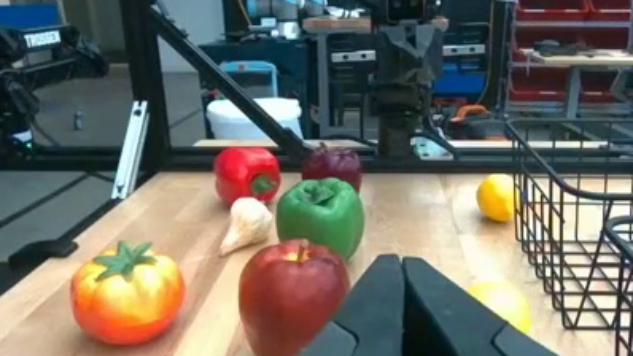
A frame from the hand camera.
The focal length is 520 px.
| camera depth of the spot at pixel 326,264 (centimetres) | 34.0 |
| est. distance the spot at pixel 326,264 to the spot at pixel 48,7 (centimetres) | 454.5 |
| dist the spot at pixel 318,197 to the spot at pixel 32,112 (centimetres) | 55.8 |
